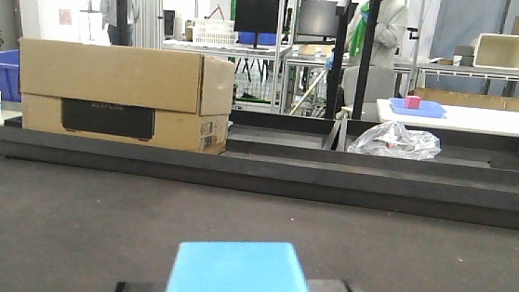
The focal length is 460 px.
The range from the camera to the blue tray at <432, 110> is 2.09 m.
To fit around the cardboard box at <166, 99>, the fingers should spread 0.21 m.
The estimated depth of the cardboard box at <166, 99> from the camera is 1.02 m.
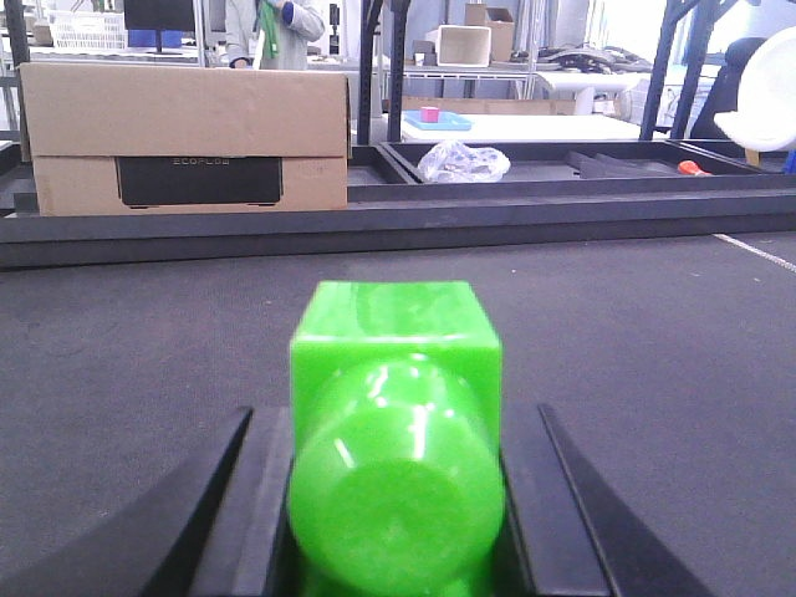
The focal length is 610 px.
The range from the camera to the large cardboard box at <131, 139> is 0.88 m.
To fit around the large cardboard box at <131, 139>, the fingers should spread 0.21 m.
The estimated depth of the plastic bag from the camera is 1.75 m.
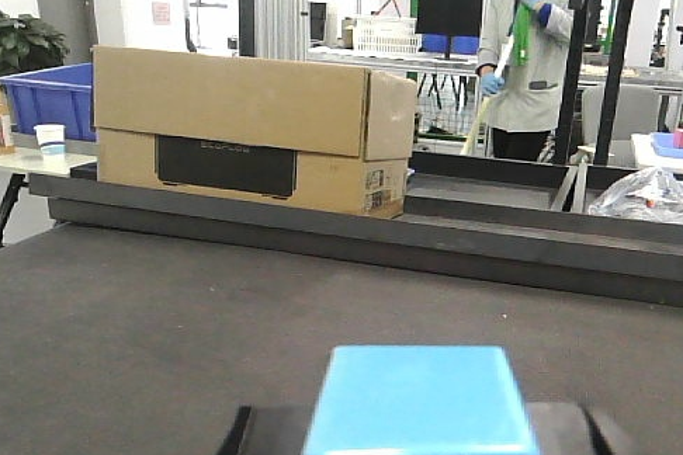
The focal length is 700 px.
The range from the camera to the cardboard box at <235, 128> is 1.06 m.
